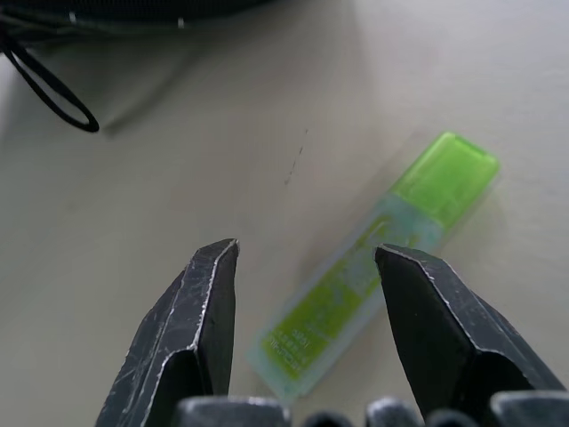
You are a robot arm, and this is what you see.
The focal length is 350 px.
Depth to the point at x=328, y=168, please. Use centimeters. Reply in plain English.

Somewhere near 15.9 centimeters.

How far into the scene is the point at x=432, y=234, counting from the camera (centimeters)? Reply in plain English.

It's about 12.6 centimeters away.

In three-dimensional space, how far apart are the point at x=218, y=288 and the point at x=328, y=168 (centimeters)? Reply in plain English.

The distance is about 10.1 centimeters.

Looking from the camera, how much further away is the point at x=380, y=127 than the point at x=348, y=298 (centimeters)? Reply in plain English.

The point at x=380, y=127 is 3.6 centimeters farther back.

At what distance from the camera does the point at x=134, y=345 appear (centimeters)? Reply in plain English.

It's about 6.1 centimeters away.

Estimate the distance between the camera and the point at x=304, y=133. Use centimeters. Reply in plain English.

Its depth is about 16.8 centimeters.

Could you estimate how far the point at x=218, y=288 is from the camera (centimeters)? Reply in plain English.

It's about 7.1 centimeters away.

Measure the straight-line distance from the point at x=380, y=127 to the point at x=348, y=298. Use centimeters. Reply in plain English.

Just about 8.1 centimeters.

